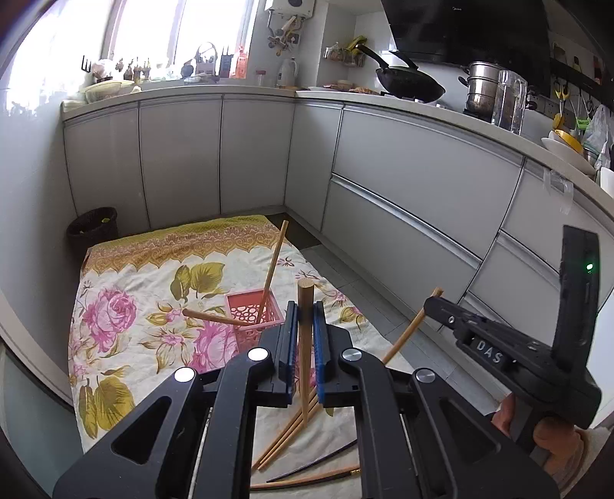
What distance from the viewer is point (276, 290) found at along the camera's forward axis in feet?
1.69

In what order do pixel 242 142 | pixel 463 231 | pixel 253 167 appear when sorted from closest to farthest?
pixel 463 231, pixel 242 142, pixel 253 167

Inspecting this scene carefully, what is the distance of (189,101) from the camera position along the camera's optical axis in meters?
0.81

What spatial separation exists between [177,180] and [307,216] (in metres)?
0.71

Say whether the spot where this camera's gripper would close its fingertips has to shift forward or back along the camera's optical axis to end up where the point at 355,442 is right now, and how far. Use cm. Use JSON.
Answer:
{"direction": "forward", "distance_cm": 12.6}

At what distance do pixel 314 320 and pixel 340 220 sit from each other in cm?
97.4

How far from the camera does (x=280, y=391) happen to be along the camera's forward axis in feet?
0.22

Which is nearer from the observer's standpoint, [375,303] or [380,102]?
[380,102]

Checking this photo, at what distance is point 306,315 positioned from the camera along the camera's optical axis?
4.81 inches

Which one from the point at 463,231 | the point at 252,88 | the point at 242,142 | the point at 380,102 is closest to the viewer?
the point at 463,231

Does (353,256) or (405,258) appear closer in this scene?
(405,258)

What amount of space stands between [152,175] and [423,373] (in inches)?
47.34

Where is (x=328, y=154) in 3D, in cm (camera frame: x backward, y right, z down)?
(-101.5, 9.4, -44.1)

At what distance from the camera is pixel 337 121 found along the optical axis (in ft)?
2.98

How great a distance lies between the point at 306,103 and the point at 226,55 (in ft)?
2.66

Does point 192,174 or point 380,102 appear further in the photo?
point 192,174

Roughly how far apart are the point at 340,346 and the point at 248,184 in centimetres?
127.0

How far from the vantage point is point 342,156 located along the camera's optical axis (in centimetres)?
94.6

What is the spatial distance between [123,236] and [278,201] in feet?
3.05

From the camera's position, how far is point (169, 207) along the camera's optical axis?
40.79 inches

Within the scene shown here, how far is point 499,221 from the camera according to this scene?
0.49m

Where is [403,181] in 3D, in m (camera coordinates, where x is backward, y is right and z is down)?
(-0.734, 0.326, -0.237)

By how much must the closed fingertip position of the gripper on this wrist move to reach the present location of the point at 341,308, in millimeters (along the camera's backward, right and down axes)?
(-361, 73, 87)

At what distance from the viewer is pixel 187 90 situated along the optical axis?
0.77 metres

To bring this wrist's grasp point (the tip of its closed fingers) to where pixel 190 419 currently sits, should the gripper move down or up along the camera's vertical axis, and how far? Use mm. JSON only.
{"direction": "down", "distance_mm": 17}

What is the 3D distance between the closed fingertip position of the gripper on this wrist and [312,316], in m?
0.008

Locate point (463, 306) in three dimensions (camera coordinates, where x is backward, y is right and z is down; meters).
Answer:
(-0.629, 0.503, 0.176)
